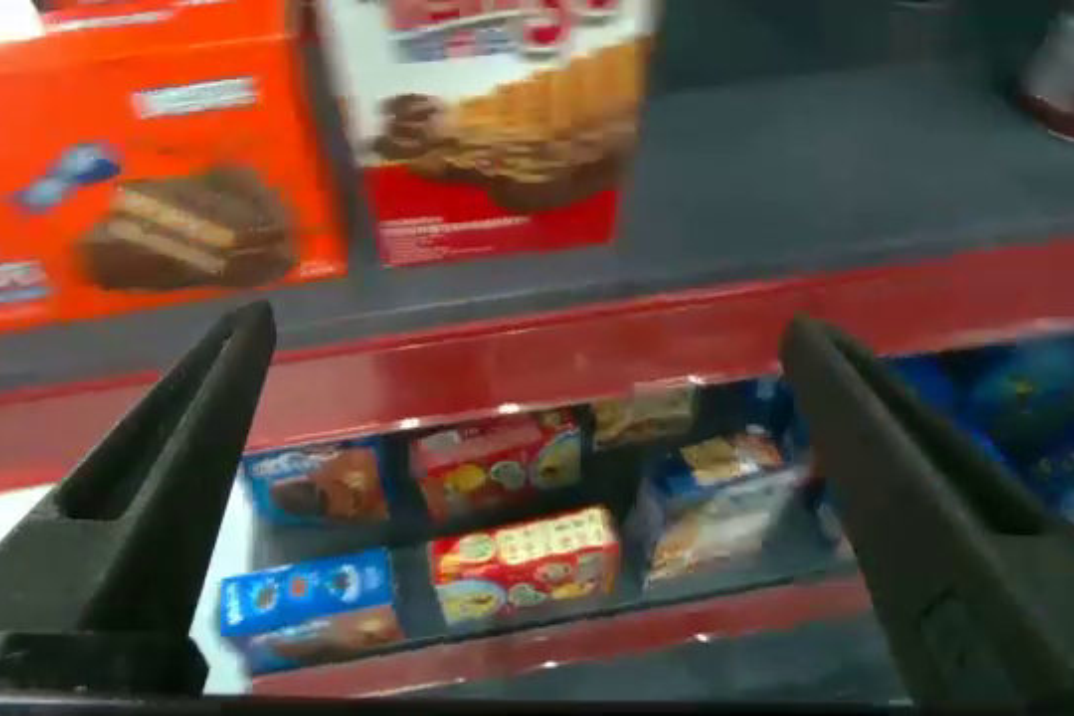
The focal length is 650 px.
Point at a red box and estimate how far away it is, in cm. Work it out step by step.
Location: (526, 565)
Edge pixels: (435, 584), (616, 546)
Apparent size = √((616 − 435)² + (584 − 546)²) = 185 px
Physical size ≈ 14.1 cm
Distance = focal length × physical size / apparent size = 650 × 14.1 / 185 = 49.5 cm
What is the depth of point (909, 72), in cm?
33.8
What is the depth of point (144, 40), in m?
0.188
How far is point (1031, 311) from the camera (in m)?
0.268
